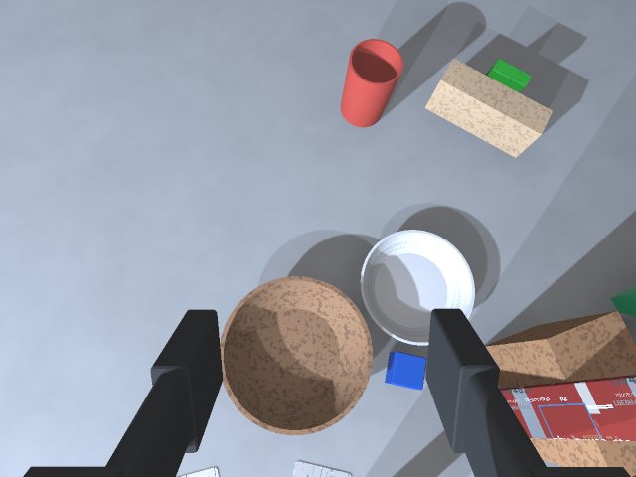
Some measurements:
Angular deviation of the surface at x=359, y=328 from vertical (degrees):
28
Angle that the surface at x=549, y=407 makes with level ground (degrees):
72
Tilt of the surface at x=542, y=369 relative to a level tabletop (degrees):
90
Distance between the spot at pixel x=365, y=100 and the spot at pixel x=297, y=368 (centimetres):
28.5
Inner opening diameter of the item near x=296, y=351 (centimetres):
13.2
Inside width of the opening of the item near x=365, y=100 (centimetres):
5.2
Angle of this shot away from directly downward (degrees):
18
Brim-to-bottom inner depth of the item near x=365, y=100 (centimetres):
8.0
